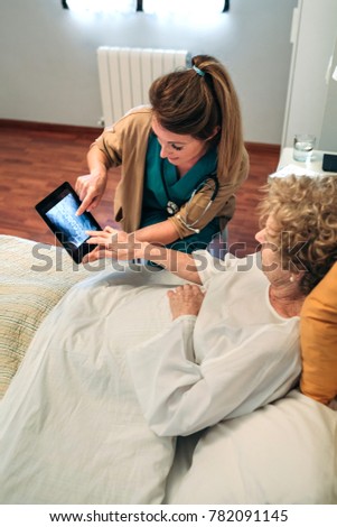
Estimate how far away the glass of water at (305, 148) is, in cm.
184.2
